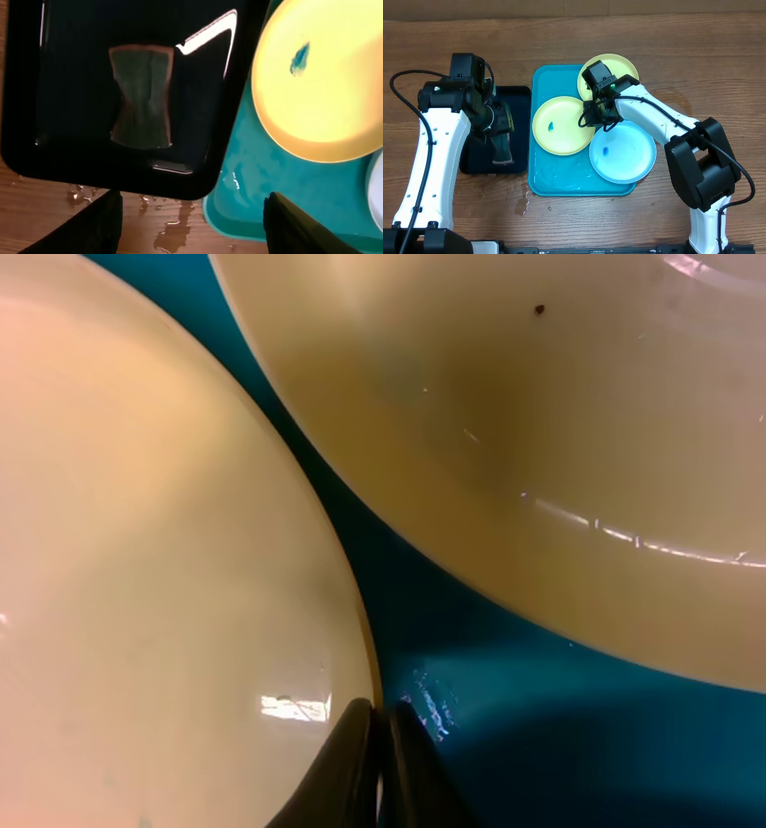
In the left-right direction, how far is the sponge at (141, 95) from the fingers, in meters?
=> Left: 0.046 meters.
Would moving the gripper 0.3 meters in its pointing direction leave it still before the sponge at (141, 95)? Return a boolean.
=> False
